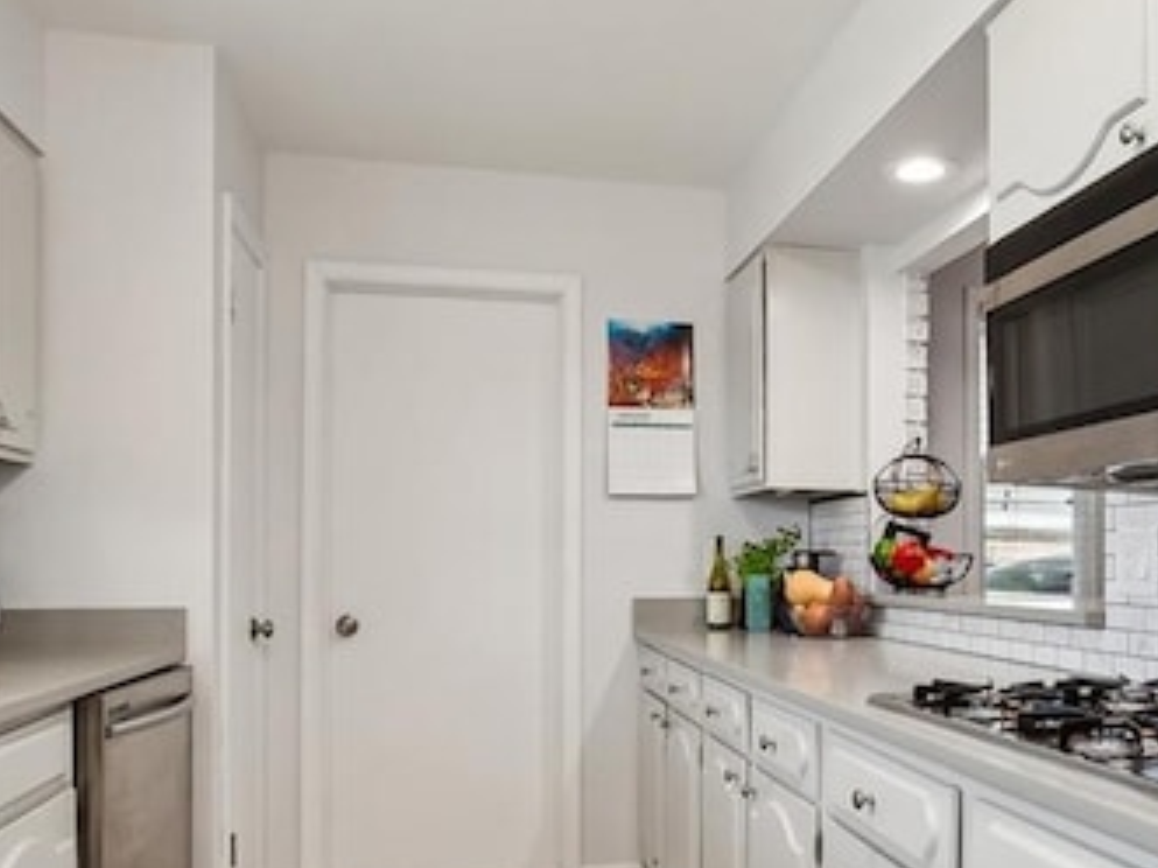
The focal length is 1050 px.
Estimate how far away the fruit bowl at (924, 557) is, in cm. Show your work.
Edges: (875, 538), (961, 582)
Real size ≈ 26.4 cm
Size in pixels = sqrt((961 - 875)^2 + (582 - 538)^2) = 97 px
Depth = focal length * real size / size in pixels = 1050 * 26.4 / 97 = 285.8 cm
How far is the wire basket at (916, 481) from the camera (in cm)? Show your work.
Edges: (871, 483), (962, 483)
Real size ≈ 24.6 cm
Size in pixels = 962 - 871 = 91 px
Depth = focal length * real size / size in pixels = 1050 * 24.6 / 91 = 283.8 cm
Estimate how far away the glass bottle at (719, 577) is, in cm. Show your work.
Edges: (719, 535), (719, 630)
Real size ≈ 31.5 cm
Size in pixels = 630 - 535 = 95 px
Depth = focal length * real size / size in pixels = 1050 * 31.5 / 95 = 348.2 cm
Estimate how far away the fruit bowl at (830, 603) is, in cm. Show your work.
Edges: (781, 605), (869, 605)
Real size ≈ 26.6 cm
Size in pixels = 869 - 781 = 88 px
Depth = focal length * real size / size in pixels = 1050 * 26.6 / 88 = 317.4 cm
